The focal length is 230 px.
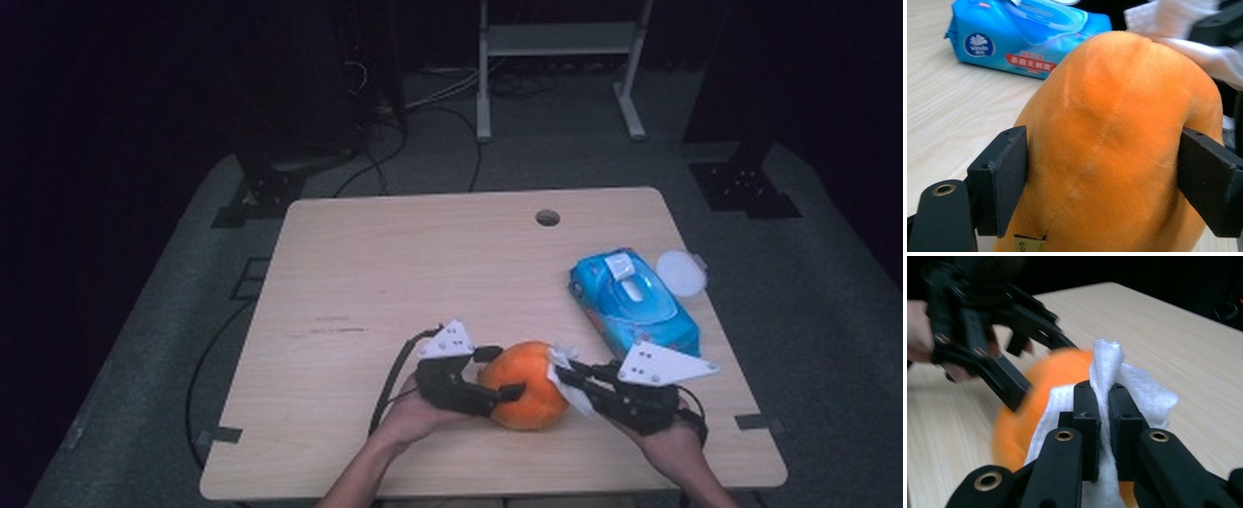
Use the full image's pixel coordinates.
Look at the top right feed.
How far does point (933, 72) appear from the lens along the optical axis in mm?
266

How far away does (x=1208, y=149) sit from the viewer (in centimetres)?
7.3

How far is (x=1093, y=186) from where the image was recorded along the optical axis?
0.263 ft

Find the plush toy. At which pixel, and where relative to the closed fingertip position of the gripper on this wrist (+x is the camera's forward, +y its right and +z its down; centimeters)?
[1119, 146], offset (-3.3, 0.4, 0.0)

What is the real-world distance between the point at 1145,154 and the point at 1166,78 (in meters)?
0.030

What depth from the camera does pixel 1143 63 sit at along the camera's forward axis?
0.277ft

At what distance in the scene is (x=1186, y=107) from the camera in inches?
3.41

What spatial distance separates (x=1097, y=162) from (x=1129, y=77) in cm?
3.3

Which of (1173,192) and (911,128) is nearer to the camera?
(1173,192)

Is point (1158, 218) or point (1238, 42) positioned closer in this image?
point (1158, 218)

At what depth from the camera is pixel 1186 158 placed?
0.084 m

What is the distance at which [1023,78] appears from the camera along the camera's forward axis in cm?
29.3

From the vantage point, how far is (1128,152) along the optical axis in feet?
0.264

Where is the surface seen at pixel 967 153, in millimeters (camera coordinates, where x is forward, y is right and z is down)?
(195, -91, 24)

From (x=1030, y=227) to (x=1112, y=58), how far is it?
72mm

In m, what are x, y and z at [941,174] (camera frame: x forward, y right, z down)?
(0.176, -0.103, 0.038)

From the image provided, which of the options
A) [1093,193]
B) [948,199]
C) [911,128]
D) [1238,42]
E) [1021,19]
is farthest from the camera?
[1021,19]

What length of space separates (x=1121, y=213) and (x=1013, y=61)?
0.241 m
